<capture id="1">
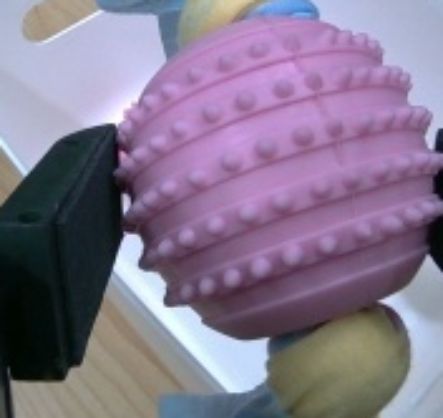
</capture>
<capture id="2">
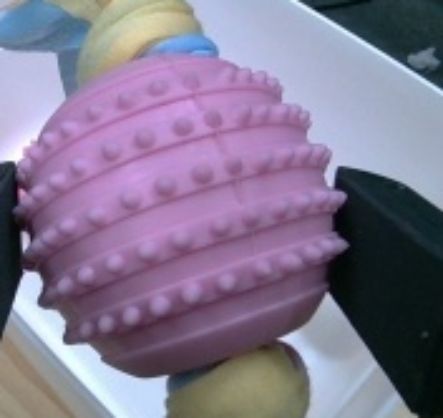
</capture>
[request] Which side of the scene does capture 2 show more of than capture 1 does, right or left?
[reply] right
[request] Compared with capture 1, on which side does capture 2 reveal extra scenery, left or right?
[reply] right
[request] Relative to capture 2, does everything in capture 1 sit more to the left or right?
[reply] right
